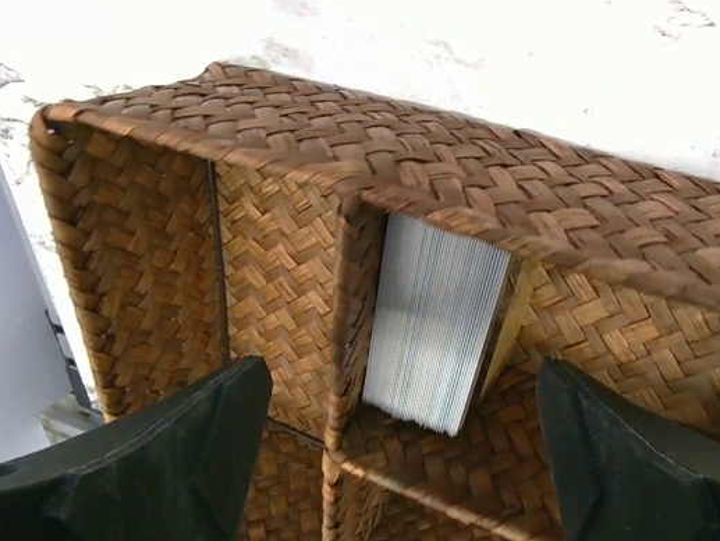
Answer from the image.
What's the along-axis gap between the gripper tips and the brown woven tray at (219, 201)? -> 109 millimetres
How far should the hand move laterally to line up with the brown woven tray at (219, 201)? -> 86 millimetres to the left
